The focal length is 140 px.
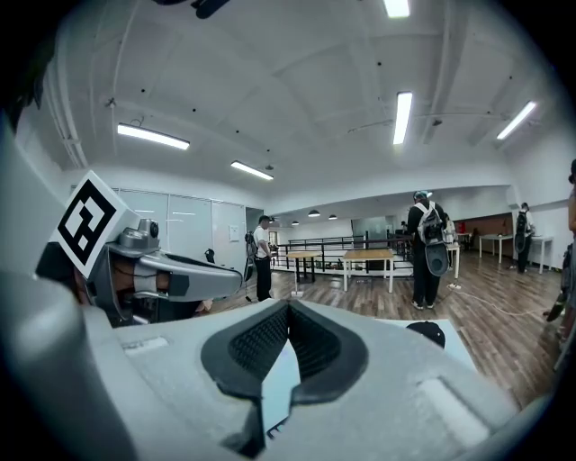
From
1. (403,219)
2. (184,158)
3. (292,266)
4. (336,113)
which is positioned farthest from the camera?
(403,219)

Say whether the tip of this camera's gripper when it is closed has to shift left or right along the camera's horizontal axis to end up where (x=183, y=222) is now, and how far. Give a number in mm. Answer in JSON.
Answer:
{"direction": "left", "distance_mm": 2407}

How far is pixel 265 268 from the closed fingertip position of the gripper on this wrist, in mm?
2264

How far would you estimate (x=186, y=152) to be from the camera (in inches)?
103.51

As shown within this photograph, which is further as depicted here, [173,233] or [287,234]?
[287,234]

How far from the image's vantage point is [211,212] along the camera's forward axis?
324.5 cm

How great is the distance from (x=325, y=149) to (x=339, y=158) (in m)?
0.515

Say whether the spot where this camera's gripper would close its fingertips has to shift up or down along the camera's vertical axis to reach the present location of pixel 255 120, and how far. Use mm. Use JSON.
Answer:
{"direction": "up", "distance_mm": 2387}

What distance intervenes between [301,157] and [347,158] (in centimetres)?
137.2

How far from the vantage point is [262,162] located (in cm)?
380.5

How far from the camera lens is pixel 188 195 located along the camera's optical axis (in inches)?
107.67

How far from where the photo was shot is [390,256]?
227.7cm

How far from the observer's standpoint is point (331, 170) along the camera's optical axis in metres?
3.750

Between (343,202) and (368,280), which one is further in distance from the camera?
(343,202)

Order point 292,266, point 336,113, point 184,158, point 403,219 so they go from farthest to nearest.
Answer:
point 403,219, point 292,266, point 184,158, point 336,113

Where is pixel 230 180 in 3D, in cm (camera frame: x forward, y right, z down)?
(379.7, -178.6, -156.6)

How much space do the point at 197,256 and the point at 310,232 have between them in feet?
19.141

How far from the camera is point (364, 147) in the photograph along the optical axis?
3.128m

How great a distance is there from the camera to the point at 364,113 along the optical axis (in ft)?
6.775

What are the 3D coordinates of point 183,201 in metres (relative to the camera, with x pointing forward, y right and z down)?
(2.640, -2.468, -0.714)

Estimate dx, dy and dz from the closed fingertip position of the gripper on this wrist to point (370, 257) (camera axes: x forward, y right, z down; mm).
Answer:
(2292, 1580, 454)

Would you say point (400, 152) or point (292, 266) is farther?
point (292, 266)

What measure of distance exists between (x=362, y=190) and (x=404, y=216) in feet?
18.490

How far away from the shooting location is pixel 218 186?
3.443m

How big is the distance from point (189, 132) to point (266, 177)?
83.12 inches

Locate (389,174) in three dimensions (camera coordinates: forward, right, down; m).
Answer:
(2.953, 2.627, -1.525)

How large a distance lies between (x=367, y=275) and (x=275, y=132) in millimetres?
4267
